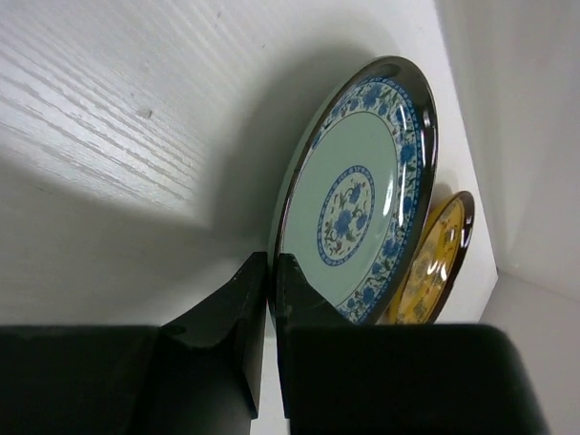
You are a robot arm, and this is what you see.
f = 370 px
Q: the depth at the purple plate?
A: I can't tell, because I don't see any purple plate.
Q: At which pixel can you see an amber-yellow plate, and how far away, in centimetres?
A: (434,257), 35.1 cm
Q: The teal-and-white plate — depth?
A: 19.1 cm
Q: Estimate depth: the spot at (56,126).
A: 9.3 cm
